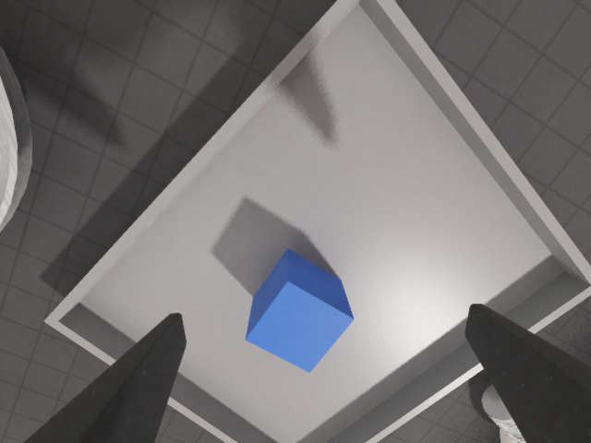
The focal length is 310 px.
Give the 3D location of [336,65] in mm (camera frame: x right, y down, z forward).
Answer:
(21, -78, 157)

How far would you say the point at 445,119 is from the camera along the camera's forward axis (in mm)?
167

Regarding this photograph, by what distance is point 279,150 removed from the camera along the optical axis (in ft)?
0.56

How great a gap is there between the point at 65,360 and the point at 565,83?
0.34 m

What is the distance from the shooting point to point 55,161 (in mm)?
171

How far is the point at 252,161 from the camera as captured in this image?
171mm

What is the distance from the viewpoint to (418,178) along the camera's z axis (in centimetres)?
17.7

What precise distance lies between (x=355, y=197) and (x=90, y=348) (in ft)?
0.58

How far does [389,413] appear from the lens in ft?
0.71

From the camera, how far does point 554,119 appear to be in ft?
0.56

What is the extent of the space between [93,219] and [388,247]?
17.4 cm

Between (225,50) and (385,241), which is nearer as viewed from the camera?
(225,50)

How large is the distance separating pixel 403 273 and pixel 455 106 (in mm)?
99

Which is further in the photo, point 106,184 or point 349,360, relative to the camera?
point 349,360

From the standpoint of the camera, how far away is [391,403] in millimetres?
221

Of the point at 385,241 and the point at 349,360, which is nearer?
the point at 385,241

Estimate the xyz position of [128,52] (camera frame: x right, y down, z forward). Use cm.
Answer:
(-8.3, -8.4, 15.6)
